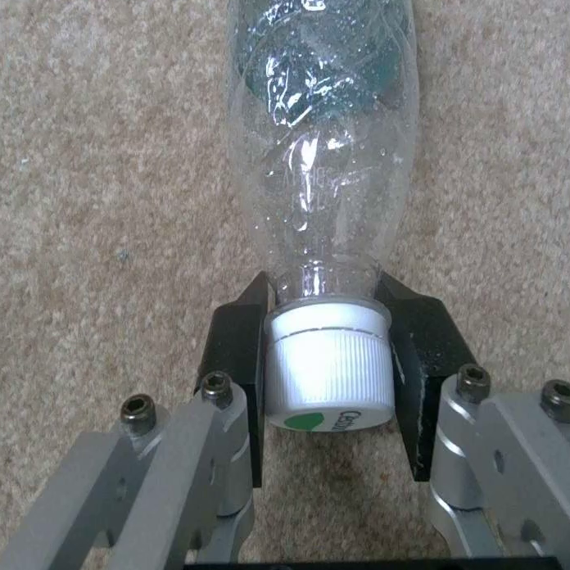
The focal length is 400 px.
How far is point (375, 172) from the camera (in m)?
0.109
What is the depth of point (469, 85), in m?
0.166
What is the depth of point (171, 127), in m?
0.169
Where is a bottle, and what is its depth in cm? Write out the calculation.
Pixel: (325, 95)
Edges: (247, 215), (400, 215)
Span in pixels = 400 - 247 = 153 px
Physical span ≈ 4.4 cm
Depth = focal length × physical span / span in pixels = 400 × 4.4 / 153 = 11.5 cm
